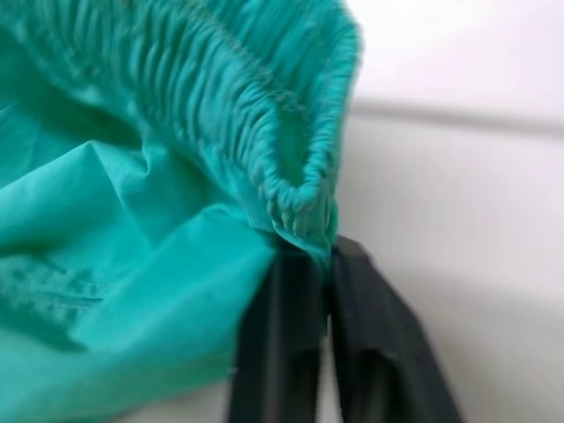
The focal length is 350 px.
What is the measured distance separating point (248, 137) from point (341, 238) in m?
0.03

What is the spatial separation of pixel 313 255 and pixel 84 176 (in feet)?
0.32

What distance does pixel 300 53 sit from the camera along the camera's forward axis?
0.283 ft

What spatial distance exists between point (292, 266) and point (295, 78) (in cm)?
4.8

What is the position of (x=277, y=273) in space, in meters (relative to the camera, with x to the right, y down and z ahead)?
(0.000, 0.012, 0.069)

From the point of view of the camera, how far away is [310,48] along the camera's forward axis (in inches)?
3.34

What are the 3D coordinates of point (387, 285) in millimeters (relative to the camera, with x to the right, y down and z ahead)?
(22, 15, 70)

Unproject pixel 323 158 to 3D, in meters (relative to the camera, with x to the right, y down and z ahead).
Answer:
(0.009, -0.011, 0.070)

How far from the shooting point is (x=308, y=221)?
0.07m

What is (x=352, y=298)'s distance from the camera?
69 millimetres

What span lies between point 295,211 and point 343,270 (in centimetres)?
1.5

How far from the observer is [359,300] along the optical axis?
6.8 cm

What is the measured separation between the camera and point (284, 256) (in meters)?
0.07

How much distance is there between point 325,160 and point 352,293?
27mm

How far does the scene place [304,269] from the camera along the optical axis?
7.0 cm

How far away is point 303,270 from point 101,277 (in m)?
0.09

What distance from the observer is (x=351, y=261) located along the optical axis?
0.238ft

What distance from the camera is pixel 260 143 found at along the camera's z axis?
0.259ft
